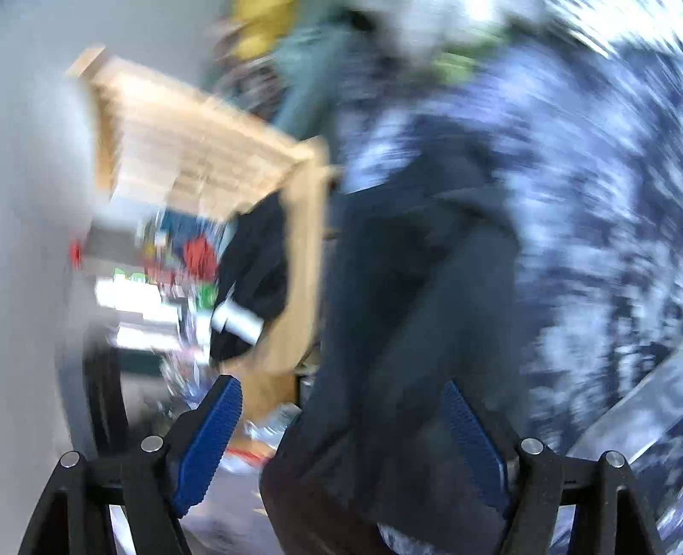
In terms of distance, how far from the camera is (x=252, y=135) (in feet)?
1.539

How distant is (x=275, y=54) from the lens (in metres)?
0.764

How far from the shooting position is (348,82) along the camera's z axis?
19.26 inches

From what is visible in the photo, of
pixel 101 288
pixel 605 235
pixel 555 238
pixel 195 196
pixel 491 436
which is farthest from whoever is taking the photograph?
pixel 101 288

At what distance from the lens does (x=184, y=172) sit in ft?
1.923

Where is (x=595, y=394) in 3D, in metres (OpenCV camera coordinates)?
(0.154, 0.062, 0.142)

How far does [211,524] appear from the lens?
8.744 ft

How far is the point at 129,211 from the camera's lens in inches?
88.98

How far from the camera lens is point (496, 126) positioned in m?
0.224

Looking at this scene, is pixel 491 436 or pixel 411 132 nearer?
pixel 491 436

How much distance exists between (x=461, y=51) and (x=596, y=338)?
0.296m

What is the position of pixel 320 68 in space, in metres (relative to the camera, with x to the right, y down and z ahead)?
(-0.063, -0.592, 0.681)

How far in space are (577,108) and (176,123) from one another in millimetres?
571

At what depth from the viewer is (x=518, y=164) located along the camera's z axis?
0.674 feet

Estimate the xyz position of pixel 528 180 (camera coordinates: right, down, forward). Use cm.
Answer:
(13.8, -8.5, 19.8)

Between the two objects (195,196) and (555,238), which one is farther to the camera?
(195,196)

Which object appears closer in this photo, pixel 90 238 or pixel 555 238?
pixel 555 238

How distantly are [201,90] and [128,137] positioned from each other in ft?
3.981

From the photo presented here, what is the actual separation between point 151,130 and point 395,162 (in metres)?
0.469

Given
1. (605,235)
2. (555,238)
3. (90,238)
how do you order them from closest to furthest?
(605,235) < (555,238) < (90,238)

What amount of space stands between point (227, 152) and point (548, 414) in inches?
23.59

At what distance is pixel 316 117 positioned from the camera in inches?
32.51

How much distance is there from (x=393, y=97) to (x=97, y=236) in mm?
3134
